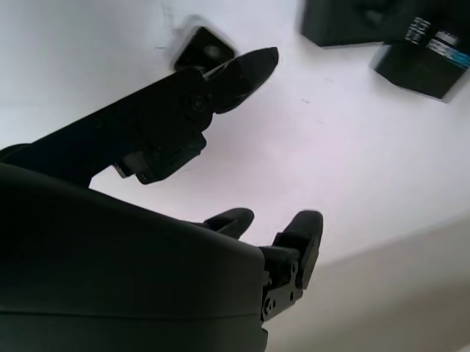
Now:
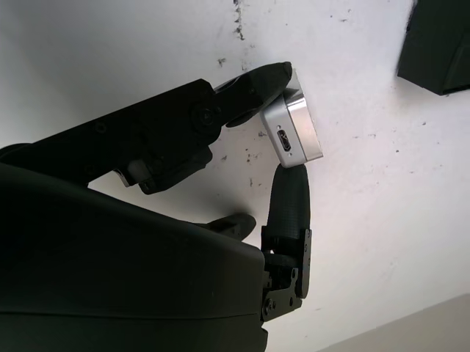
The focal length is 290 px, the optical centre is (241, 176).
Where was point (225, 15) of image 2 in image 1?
out of view
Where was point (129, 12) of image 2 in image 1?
out of view
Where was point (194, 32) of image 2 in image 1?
out of view
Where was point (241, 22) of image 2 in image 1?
out of view
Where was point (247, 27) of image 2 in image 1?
out of view
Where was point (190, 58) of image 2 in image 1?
out of view
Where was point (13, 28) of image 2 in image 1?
out of view
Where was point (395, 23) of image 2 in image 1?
out of view
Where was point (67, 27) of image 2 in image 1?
out of view
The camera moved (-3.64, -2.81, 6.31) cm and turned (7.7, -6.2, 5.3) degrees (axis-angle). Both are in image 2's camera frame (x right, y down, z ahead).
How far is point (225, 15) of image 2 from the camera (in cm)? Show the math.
Same point in image 1: out of view, so can't triangulate
Depth by eye ≈ 13.4 cm
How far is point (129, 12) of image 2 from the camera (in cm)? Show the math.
Same point in image 1: out of view, so can't triangulate
Depth by eye ≈ 12.6 cm
